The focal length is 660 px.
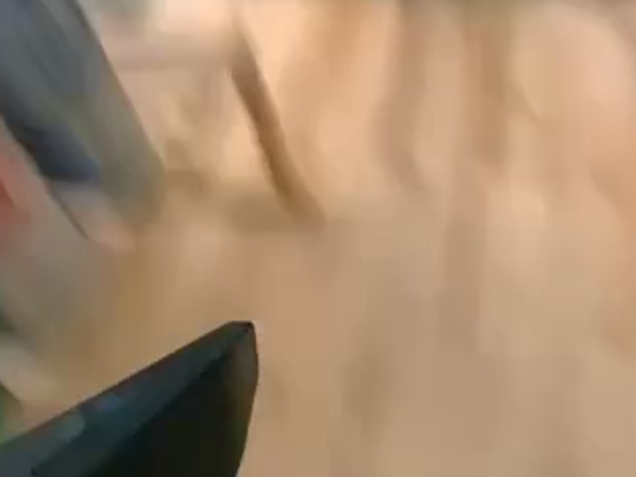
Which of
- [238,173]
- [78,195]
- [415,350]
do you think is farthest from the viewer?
[238,173]

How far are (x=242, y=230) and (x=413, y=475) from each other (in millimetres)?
238

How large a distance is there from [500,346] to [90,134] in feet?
0.945

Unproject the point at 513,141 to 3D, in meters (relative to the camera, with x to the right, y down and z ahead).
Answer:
(0.168, -0.084, 0.548)

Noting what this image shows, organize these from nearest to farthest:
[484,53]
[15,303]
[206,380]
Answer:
[206,380]
[15,303]
[484,53]

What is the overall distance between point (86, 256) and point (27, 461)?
238 millimetres

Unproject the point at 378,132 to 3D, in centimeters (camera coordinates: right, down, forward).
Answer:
(5.5, -9.3, 58.0)

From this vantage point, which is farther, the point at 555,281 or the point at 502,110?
the point at 502,110

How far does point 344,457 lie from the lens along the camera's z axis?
0.412 metres

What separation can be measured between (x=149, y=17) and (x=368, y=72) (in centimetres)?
26.5

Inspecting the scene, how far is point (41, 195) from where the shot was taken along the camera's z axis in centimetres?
25.9

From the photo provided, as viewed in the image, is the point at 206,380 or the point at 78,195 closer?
the point at 206,380

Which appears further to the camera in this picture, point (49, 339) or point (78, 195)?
point (78, 195)

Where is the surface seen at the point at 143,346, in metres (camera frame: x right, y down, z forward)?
(-0.123, 0.077, 0.488)

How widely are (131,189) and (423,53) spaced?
39.6 centimetres

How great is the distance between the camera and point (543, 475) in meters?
0.381

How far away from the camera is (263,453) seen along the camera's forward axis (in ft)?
1.388

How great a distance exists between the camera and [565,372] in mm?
417

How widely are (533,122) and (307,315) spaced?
10.31 inches

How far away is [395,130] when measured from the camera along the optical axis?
57.8cm

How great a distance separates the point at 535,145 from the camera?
21.30 inches

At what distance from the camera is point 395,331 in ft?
1.504

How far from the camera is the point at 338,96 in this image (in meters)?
0.617
